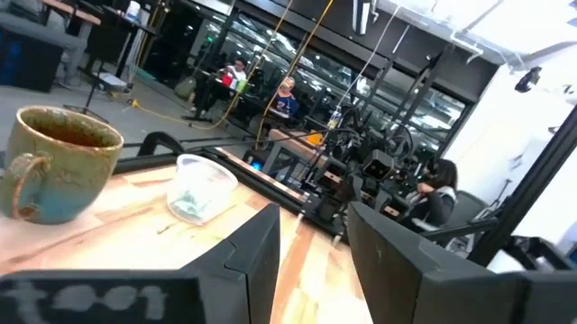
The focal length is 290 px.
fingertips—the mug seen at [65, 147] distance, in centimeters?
About 29.6 cm straight-line.
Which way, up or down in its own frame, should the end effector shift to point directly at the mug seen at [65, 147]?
The gripper should go down.
